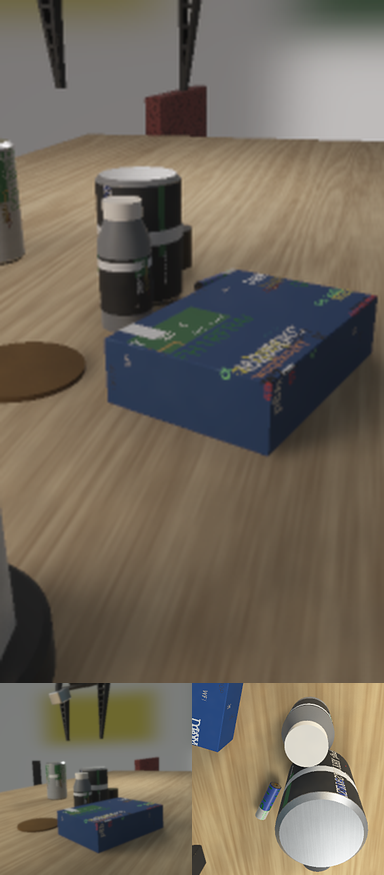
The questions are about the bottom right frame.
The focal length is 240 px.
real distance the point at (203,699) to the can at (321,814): 14.0 centimeters
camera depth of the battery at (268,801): 28.6 centimeters
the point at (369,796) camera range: 28.4 centimeters
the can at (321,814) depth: 17.3 centimeters
